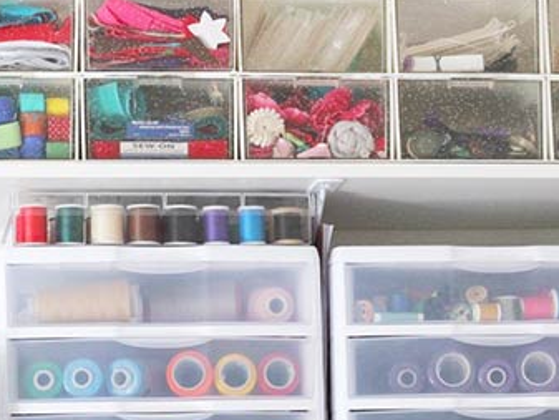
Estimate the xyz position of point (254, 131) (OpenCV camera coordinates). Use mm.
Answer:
(-27, -86, 1775)

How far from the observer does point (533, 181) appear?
176cm

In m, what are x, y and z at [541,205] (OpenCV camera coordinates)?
(0.31, -0.01, 1.91)

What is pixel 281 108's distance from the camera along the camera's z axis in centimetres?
178

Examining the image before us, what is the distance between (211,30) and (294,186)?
20cm

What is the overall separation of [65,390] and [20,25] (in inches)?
16.0

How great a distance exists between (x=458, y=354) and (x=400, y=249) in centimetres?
13

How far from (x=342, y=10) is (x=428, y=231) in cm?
40

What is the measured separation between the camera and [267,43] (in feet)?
5.91

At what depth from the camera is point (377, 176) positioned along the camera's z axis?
1.73 metres

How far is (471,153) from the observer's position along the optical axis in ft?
5.87

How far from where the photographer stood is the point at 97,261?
69.1 inches

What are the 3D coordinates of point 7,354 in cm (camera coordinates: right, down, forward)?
(-29, 16, 172)

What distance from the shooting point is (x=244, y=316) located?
69.7 inches

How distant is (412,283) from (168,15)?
40 centimetres

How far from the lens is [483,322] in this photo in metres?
1.77

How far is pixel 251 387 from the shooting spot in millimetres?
1748

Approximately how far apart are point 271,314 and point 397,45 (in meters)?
0.33
